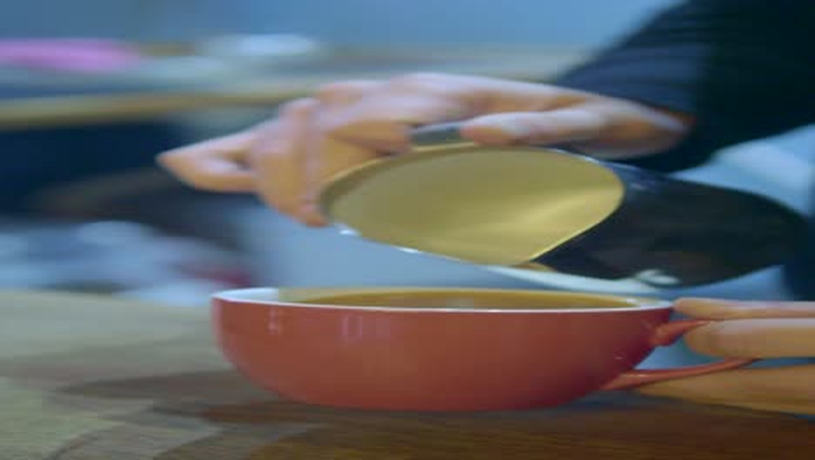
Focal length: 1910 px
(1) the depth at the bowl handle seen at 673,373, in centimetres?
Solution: I'd estimate 45.4cm.
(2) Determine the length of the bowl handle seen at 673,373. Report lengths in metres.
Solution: Roughly 0.036m.
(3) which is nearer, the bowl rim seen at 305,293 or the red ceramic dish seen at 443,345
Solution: It's the red ceramic dish.
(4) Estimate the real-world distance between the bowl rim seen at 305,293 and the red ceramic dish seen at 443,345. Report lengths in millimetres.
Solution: ~76mm
